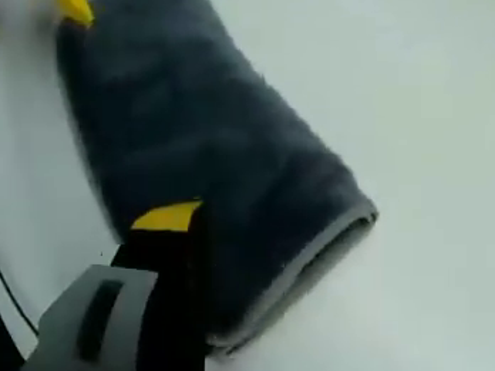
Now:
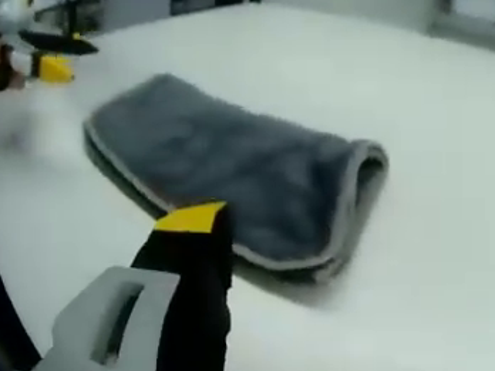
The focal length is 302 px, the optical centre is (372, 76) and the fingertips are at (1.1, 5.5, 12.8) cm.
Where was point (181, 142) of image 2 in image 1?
[135, 87]
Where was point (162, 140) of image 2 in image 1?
[122, 77]
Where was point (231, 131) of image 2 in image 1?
[198, 95]
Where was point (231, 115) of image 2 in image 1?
[212, 67]
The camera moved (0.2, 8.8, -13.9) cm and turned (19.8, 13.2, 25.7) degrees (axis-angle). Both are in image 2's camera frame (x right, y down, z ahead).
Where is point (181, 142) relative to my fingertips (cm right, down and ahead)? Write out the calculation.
In image 1: (135, 87)
Lens distortion: too large to triangulate
Depth ≈ 25.7 cm
Right of the camera ≈ -19.5 cm
Down from the camera ≈ 6.7 cm
Offset = (right, down, depth) − fingertips = (-19.5, 6.7, 25.7) − (1.1, 5.5, 12.8) = (-20.6, 1.2, 12.9) cm
Would closing now pinch that exact spot? no
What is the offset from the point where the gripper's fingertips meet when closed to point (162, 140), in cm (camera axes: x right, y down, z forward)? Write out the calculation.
In image 1: (122, 77)
Lens distortion: too large to triangulate
Depth ≈ 25.2 cm
Right of the camera ≈ -21.7 cm
Down from the camera ≈ 6.6 cm
Offset = (right, down, depth) − fingertips = (-21.7, 6.6, 25.2) − (1.1, 5.5, 12.8) = (-22.8, 1.1, 12.4) cm
Would closing now pinch that exact spot? no
